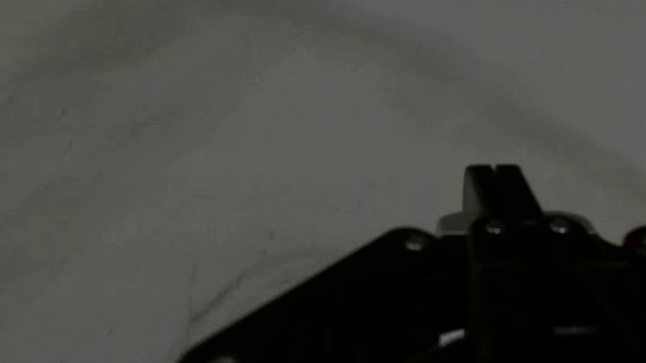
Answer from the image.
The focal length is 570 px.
Operator: Which one is more in the foreground, point 392,74 or point 173,140?
Robot: Point 173,140
Operator: how far away is point 407,133 from the camera in this shot
(in cm)
Robot: About 33.0 centimeters
Operator: Quick one: depth of point 631,204? (in cm)
Robot: About 33.9 centimeters
Operator: More than 30 centimeters between the camera and point 294,24? Answer yes or no.
Robot: Yes
Operator: Give me the range from the camera to point 329,101. (in cm)
Robot: About 33.1 centimeters
Operator: How far from the camera would you say point 66,140 is? (in cm)
Robot: About 27.2 centimeters
